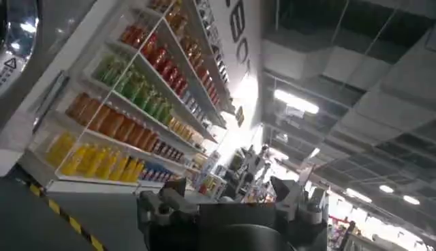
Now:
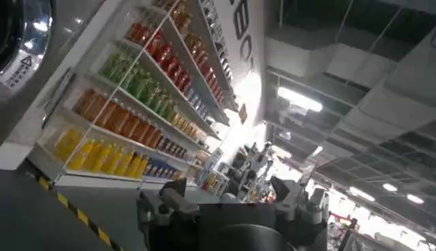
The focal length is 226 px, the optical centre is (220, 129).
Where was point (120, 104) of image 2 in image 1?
[115, 108]
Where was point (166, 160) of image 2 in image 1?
[162, 164]
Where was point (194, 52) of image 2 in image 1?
[190, 54]
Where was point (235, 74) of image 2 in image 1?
[231, 77]
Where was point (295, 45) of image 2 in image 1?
[291, 47]
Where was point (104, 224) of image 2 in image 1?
[97, 231]
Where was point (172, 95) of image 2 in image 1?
[168, 98]
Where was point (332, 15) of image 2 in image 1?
[328, 18]
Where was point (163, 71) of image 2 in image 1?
[158, 74]
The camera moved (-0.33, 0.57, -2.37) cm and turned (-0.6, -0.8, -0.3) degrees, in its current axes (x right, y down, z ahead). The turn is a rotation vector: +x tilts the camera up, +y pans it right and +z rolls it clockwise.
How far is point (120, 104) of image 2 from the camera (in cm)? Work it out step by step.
Match in image 1: (115, 108)
Lens distortion: small
With the camera's turn undone = (115, 108) rotated by (0.6, 0.8, 0.3) degrees = (119, 105)
Disparity in x = 119 - 120 = -1 px, too small to triangulate
Estimated depth ≈ 170.7 cm
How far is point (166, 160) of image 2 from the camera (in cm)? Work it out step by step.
Match in image 1: (162, 164)
Lens distortion: small
With the camera's turn undone = (162, 164) rotated by (0.6, 0.8, 0.3) degrees = (165, 161)
Disparity in x = 165 - 166 = -1 px, too small to triangulate
Estimated depth ≈ 286.8 cm
